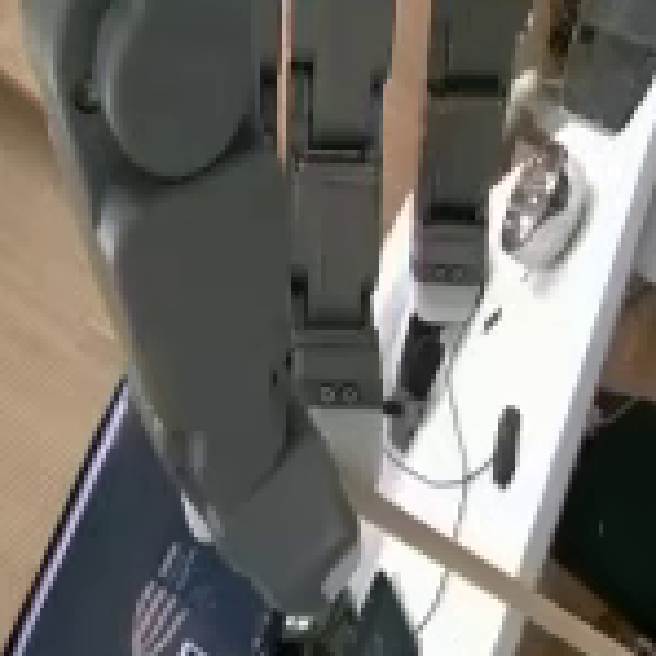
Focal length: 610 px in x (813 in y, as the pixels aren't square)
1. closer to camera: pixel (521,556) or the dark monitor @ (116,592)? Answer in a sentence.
Looking at pixel (521,556) and the dark monitor @ (116,592), what sits nearer the lens is pixel (521,556).
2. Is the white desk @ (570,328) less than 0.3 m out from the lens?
No.
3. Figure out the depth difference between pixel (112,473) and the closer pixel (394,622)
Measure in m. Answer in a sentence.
In this image, pixel (112,473) is behind pixel (394,622) by roughly 0.19 m.
